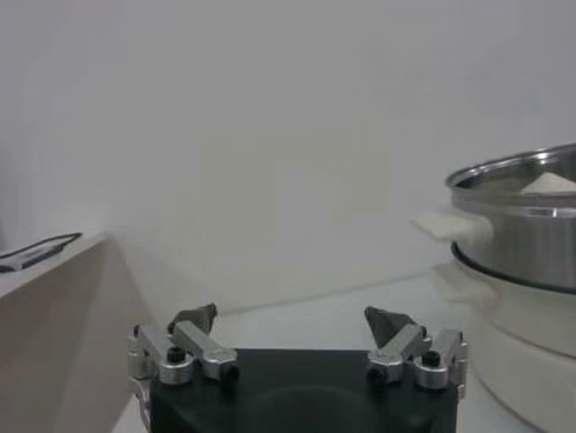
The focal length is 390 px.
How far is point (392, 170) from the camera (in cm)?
68.1
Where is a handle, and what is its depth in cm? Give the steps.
Position in the image: (449, 225)
Endpoints: (411, 221), (491, 229)
Size in the image = √((491 − 411)² + (229 − 221)²) = 80 px
Actual size ≈ 7.4 cm
Distance from the camera = focal length × actual size / size in the image = 390 × 7.4 / 80 = 36.1 cm
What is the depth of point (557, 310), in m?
0.289
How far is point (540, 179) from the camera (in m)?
0.435
